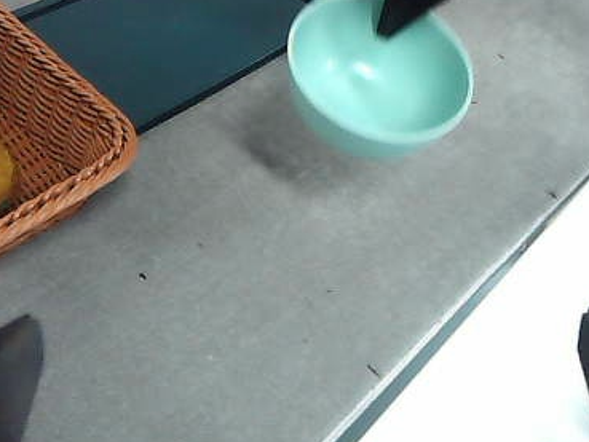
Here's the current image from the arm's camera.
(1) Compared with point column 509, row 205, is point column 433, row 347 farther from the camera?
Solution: no
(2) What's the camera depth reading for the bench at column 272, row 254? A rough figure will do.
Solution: 20 inches
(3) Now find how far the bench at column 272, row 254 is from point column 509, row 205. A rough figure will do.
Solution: 8 inches
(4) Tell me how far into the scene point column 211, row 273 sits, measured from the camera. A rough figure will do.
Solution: 19 inches
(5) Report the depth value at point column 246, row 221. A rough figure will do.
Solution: 20 inches
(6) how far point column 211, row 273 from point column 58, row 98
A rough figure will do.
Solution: 6 inches
